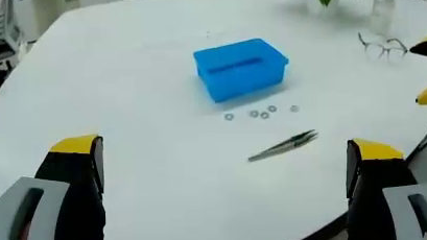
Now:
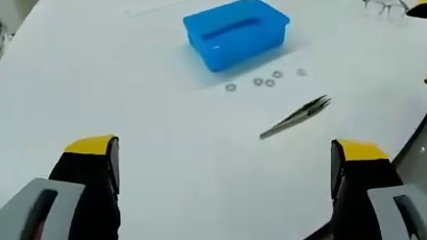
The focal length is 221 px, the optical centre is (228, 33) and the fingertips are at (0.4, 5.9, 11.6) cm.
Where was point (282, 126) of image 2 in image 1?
[269, 153]
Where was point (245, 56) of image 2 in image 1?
[246, 91]
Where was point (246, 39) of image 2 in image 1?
[248, 75]
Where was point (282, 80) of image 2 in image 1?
[276, 114]
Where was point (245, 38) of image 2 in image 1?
[247, 74]
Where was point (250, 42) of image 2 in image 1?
[251, 78]
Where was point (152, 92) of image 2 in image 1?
[159, 113]
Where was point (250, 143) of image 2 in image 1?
[241, 165]
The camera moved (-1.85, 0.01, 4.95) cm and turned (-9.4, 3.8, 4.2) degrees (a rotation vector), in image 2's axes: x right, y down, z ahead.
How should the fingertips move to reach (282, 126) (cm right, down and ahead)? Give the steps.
In image 1: (269, 153)
Lens distortion: too large to triangulate
Estimated depth ≈ 27.1 cm
Right of the camera ≈ 7.2 cm
Down from the camera ≈ 12.5 cm
From the fingertips = (right, down, depth) - fingertips = (7.2, 12.5, 27.1) - (0.4, 5.9, 11.6) = (6.8, 6.6, 15.5) cm
Between the fingers? no
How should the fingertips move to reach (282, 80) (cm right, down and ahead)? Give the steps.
In image 1: (276, 114)
Lens distortion: too large to triangulate
Estimated depth ≈ 34.1 cm
Right of the camera ≈ 8.7 cm
Down from the camera ≈ 7.6 cm
From the fingertips = (right, down, depth) - fingertips = (8.7, 7.6, 34.1) - (0.4, 5.9, 11.6) = (8.3, 1.7, 22.5) cm
Between the fingers? no
